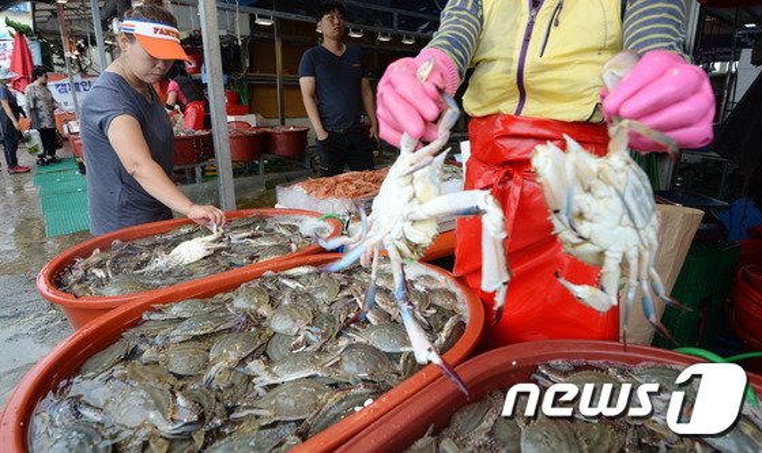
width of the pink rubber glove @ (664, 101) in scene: 0.128 meters
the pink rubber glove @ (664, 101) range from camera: 0.690 meters
